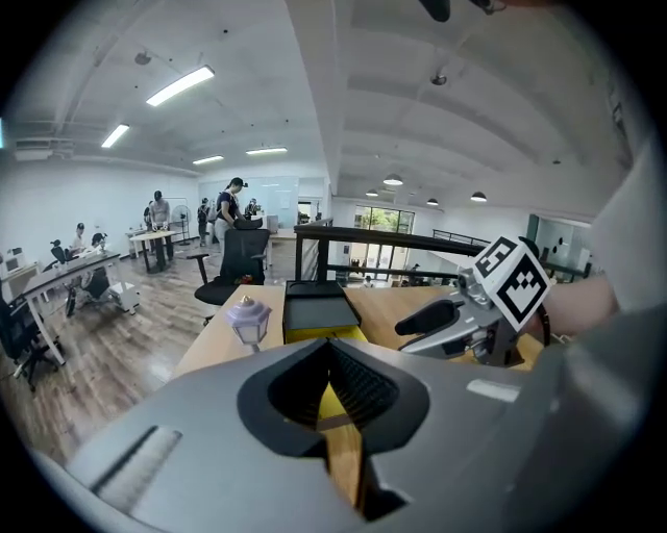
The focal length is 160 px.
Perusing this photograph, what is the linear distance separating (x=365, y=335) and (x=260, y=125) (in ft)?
18.815

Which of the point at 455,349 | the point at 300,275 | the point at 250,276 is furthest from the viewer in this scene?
the point at 250,276

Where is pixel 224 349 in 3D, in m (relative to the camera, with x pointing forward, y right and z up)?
(0.347, -0.285, -0.225)

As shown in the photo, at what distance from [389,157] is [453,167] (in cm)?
255.8

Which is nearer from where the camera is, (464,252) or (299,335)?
(299,335)

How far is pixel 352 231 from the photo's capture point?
885 mm

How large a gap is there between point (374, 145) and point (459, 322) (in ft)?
19.642

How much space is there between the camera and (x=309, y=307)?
0.477m

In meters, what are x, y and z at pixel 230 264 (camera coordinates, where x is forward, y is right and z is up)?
(1.522, -1.067, 0.007)

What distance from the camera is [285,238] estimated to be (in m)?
2.118

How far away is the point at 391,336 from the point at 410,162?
22.488 feet

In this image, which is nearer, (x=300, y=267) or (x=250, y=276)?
(x=300, y=267)

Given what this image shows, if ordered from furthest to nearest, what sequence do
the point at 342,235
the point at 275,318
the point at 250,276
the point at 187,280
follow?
the point at 187,280
the point at 250,276
the point at 342,235
the point at 275,318

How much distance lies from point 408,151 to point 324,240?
5.736 metres

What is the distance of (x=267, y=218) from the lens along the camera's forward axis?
7.197 ft

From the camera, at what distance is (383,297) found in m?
0.699

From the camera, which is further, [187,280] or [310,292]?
[187,280]

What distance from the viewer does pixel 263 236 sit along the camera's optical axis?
1648 millimetres

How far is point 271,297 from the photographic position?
2.068 feet

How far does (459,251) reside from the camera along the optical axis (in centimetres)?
90.7

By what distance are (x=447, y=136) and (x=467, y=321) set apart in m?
5.668

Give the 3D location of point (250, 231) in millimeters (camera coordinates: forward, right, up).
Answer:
(1658, -909, 386)

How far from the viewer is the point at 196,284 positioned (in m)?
2.208
